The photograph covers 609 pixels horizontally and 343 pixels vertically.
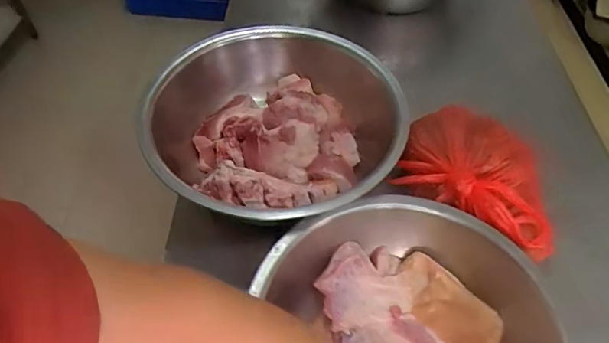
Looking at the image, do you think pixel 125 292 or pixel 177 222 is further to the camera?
pixel 177 222

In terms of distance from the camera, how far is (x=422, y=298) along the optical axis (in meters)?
0.617

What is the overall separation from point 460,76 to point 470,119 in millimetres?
601

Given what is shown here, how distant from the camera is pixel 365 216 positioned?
24.84 inches

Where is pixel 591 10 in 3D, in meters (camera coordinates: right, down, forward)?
(1.480, -0.832, 2.312)

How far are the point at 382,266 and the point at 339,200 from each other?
130 millimetres

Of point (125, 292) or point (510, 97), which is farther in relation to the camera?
point (510, 97)

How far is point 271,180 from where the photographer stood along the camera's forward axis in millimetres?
682

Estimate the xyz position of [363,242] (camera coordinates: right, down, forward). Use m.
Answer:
(0.086, 0.104, 0.657)

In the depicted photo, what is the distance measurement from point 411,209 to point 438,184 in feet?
0.304

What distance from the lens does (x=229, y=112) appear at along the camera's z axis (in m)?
0.845

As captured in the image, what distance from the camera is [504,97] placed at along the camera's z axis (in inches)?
49.77

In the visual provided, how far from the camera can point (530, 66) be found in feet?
3.989

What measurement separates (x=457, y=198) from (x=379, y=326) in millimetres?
214

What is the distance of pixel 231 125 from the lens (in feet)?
2.608

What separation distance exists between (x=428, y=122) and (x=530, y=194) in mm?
189

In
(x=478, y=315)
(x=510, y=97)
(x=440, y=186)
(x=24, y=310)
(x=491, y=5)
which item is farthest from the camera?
(x=510, y=97)

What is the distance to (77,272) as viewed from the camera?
0.239m

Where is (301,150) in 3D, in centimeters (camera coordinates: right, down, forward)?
(-0.6, -3.6, 76.5)

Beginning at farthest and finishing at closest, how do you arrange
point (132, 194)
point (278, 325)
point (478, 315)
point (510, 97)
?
point (510, 97) → point (132, 194) → point (478, 315) → point (278, 325)

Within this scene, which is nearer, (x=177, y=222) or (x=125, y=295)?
(x=125, y=295)

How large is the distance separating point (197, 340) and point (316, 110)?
1.874ft

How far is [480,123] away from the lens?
0.694 meters
